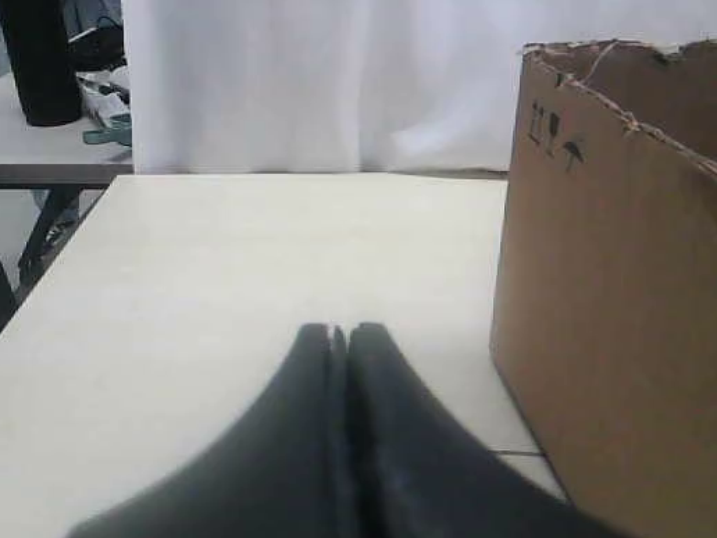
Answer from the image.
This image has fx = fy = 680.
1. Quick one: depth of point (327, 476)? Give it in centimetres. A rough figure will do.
7 cm
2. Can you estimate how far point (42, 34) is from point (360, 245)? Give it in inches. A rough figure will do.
21 in
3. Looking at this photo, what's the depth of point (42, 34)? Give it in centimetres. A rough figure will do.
82 cm
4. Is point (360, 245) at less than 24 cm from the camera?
No
